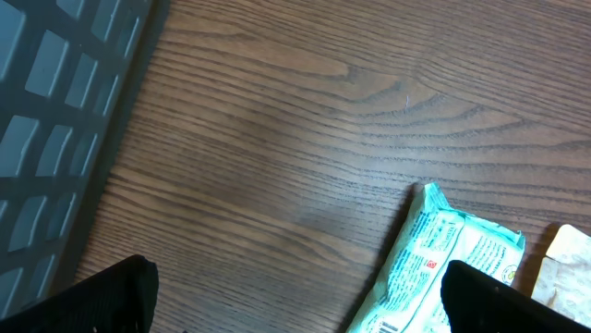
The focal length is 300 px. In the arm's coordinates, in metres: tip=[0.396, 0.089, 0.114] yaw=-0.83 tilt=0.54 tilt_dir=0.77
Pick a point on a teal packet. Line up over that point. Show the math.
Teal packet: at (446, 235)
Spot straight below the gripper: (297, 229)
Offset right in the image ≈ 0.091 m
Offset up in the image ≈ 0.001 m
Image right, in the arm's axes = (cos(yaw), sin(yaw)) = (cos(-0.83), sin(-0.83)) = (0.675, -0.738)
Image up, in the arm's axes = (-sin(yaw), cos(yaw)) = (0.738, 0.675)
Move = offset right × image right + offset up × image up = 0.091 × (0.675, -0.738) + 0.001 × (0.738, 0.675) = (0.062, -0.066) m
Goal = tip + move = (0.396, 0.089) + (0.062, -0.066) = (0.458, 0.023) m
Length of the move = √(0.062² + (-0.066)²) = 0.091 m
Lined up already (within 0.02 m)? 0.091 ≥ 0.02, so no
